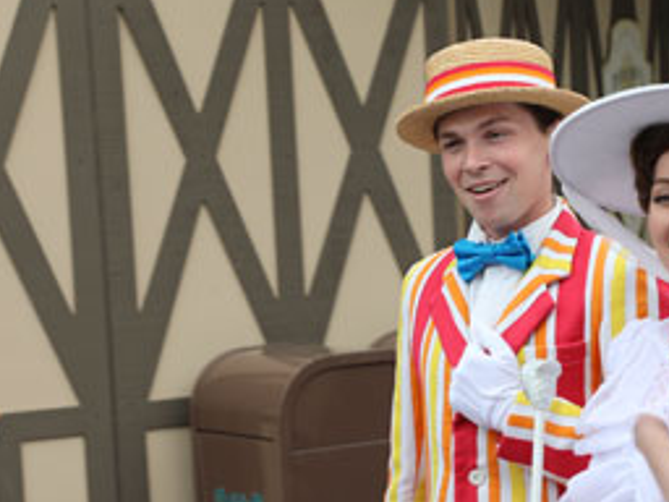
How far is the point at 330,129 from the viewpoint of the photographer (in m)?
7.50

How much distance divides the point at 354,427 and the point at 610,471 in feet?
12.0

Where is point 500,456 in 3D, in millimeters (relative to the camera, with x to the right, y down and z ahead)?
(306, 379, 3657)

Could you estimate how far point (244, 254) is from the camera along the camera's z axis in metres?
7.36

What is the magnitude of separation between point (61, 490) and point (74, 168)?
113 cm

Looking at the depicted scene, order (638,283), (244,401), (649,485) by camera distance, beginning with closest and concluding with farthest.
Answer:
(649,485)
(638,283)
(244,401)

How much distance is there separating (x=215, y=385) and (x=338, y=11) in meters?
1.50

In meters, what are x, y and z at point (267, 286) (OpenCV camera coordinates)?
(-0.25, 0.13, 7.39)

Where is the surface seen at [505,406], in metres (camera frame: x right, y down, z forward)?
(0.31, 0.28, 3.59)

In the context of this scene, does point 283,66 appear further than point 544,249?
Yes

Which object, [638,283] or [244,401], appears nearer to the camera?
[638,283]

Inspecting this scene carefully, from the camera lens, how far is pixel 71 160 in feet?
23.2

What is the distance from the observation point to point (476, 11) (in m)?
7.79

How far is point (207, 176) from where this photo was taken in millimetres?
7292

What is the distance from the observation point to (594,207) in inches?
141

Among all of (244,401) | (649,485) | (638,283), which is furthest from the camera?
(244,401)

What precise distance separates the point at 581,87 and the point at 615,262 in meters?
4.85

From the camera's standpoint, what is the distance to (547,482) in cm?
363

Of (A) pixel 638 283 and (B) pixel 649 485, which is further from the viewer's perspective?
(A) pixel 638 283

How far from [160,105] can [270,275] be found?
747 mm

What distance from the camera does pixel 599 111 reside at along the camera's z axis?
331cm

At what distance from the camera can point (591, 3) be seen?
8613 mm

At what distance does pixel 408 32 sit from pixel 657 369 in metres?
4.50
